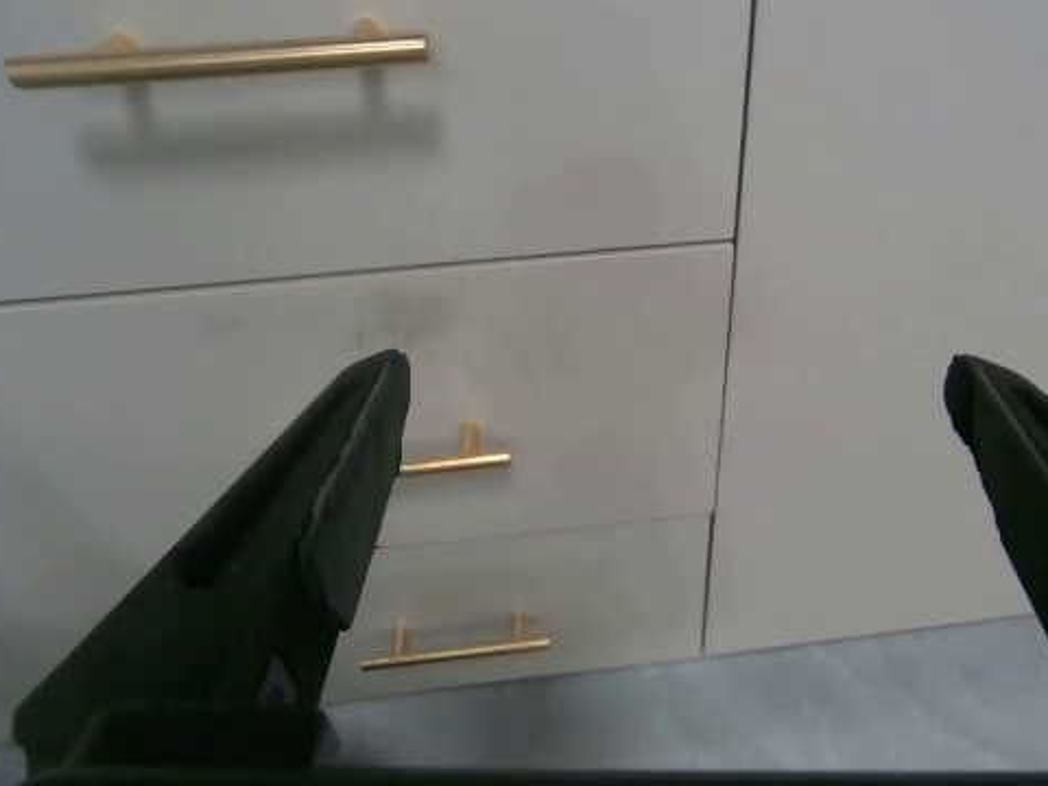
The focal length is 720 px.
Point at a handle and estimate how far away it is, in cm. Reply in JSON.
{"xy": [116, 64], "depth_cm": 24.7}
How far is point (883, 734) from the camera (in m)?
0.73
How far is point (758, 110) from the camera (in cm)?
32.4
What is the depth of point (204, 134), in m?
0.30
